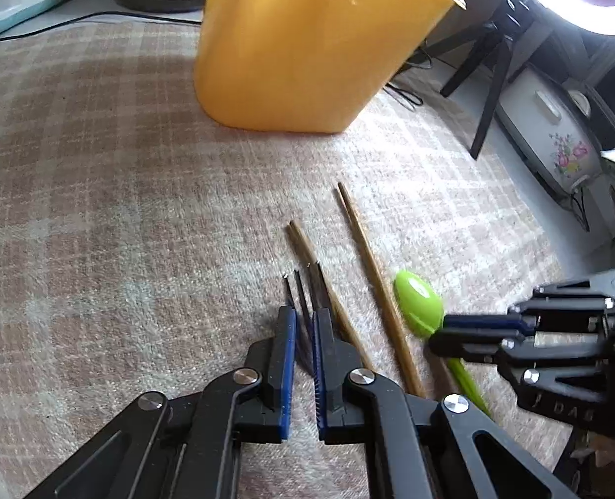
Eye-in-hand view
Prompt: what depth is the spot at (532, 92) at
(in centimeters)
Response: 37.4

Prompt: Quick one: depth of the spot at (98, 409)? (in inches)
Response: 3.3

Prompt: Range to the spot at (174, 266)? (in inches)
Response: 4.9

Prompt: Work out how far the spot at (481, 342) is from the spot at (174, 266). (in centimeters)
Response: 15.7

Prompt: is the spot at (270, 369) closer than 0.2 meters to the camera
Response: yep

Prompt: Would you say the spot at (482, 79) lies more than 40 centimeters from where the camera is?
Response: yep

